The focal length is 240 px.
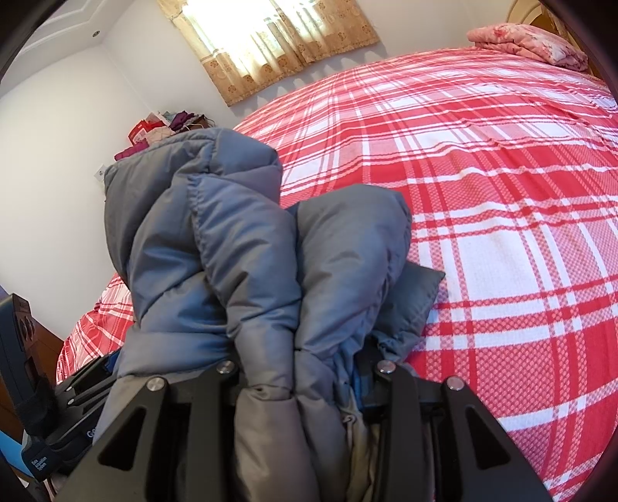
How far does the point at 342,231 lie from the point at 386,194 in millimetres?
34

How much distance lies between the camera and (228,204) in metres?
0.09

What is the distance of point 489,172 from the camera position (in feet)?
0.48

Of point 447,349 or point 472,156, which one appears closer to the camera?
point 447,349

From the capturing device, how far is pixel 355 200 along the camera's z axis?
10.3 centimetres

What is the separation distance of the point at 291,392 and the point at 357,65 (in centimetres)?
204.3

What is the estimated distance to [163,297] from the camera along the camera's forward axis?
0.10 m

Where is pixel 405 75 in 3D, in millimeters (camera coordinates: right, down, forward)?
(304, -556, 477)

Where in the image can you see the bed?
(502, 193)

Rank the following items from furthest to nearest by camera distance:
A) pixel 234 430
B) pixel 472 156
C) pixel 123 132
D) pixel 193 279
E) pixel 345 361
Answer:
pixel 123 132, pixel 472 156, pixel 193 279, pixel 345 361, pixel 234 430

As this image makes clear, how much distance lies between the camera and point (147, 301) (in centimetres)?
10.0

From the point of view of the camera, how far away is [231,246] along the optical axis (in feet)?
0.29

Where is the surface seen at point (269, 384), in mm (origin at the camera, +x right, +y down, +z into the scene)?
(-10, 38, 69)

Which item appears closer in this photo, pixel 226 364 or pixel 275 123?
pixel 226 364

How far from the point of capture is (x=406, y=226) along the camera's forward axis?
4.01 inches

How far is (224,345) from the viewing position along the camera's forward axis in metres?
0.10

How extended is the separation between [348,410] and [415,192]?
6.70 inches

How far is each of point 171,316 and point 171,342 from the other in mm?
12
